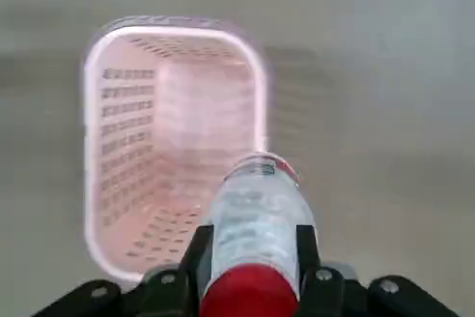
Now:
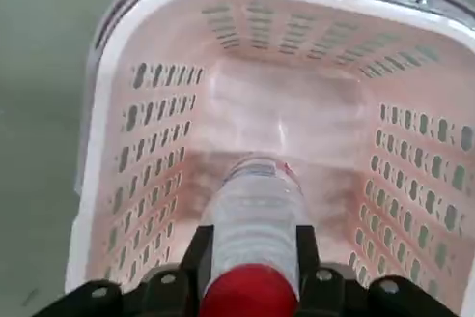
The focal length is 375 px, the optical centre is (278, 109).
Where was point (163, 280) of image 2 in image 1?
on the gripper
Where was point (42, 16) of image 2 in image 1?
[66, 53]
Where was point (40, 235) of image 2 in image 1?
[79, 177]
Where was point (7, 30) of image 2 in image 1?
[49, 63]
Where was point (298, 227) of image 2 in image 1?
on the gripper
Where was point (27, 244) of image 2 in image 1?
[73, 184]
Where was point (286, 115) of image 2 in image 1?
[207, 91]
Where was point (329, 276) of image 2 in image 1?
on the gripper
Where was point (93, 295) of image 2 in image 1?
on the gripper
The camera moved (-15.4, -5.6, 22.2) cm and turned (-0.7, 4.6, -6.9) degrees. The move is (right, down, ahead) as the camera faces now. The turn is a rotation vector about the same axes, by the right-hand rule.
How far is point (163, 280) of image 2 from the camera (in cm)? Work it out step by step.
Same point in image 1: it moves with the camera, so can't triangulate
Depth by eye ~ 10.7 cm
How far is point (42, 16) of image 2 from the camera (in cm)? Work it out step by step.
Same point in image 1: (66, 53)
Lens distortion: small
Without the rotation = (66, 53) rotated by (0.7, -4.6, 6.9) degrees = (33, 17)
Disparity in x = 33 - 42 = -9 px, too small to triangulate
Depth by eye ~ 31.6 cm
